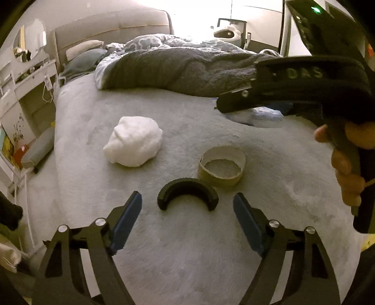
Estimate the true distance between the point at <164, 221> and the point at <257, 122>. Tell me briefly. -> 117 mm
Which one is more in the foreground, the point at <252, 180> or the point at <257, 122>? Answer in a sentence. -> The point at <257, 122> is the nearer one.
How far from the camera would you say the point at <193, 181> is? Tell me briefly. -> Roughly 125 mm from the viewpoint.
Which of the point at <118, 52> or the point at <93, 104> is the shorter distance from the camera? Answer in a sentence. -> The point at <93, 104> is closer.
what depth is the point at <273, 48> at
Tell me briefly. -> Somewhere near 1246 mm.
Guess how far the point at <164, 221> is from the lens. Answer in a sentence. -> It's about 117 mm away.
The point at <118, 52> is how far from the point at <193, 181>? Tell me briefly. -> 1214 mm
